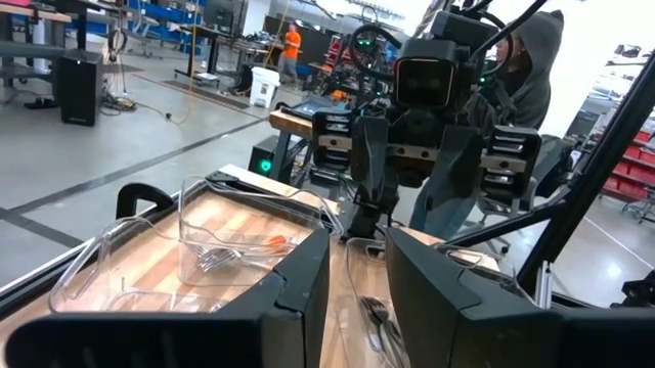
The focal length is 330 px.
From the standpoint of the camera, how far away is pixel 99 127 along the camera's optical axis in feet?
9.922

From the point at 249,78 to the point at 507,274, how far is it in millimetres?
5562

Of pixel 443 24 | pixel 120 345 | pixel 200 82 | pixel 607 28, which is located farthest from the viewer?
pixel 200 82

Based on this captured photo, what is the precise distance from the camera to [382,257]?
2.300ft

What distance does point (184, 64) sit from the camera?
586.3 centimetres

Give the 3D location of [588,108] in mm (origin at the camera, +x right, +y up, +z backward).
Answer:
(3664, 1100, -4627)

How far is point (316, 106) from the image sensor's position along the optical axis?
2188mm

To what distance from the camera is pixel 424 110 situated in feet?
0.919

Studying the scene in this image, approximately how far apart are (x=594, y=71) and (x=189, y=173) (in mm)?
5233

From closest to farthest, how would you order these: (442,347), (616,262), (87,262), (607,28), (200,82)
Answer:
(442,347) → (87,262) → (616,262) → (607,28) → (200,82)

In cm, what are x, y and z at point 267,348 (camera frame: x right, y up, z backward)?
(-0.7, -1.8, -3.7)

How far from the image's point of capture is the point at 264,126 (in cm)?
460.3

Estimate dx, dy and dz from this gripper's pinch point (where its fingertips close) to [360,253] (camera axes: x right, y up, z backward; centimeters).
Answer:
(5.5, -12.0, -58.3)

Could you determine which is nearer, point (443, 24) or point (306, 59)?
point (443, 24)

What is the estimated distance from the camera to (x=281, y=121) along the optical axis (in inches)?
68.79

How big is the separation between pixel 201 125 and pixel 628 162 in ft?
21.725

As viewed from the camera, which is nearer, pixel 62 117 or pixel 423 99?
pixel 423 99

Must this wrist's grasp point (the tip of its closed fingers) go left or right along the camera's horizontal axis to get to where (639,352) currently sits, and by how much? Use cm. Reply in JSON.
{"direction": "right", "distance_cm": 2.4}

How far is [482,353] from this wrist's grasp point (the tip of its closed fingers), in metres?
0.060

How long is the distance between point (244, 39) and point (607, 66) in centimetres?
527.7

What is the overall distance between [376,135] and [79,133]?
336.8 cm

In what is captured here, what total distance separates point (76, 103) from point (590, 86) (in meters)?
6.063

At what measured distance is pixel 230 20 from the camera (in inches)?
206.51

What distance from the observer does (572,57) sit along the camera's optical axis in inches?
175.36

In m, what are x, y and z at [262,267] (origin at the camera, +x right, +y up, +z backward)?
(-0.114, -0.137, -0.561)

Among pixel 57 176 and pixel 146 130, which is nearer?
pixel 57 176

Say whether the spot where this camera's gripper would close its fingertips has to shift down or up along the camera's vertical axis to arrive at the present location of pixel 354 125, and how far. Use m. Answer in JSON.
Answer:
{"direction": "up", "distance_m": 0.071}
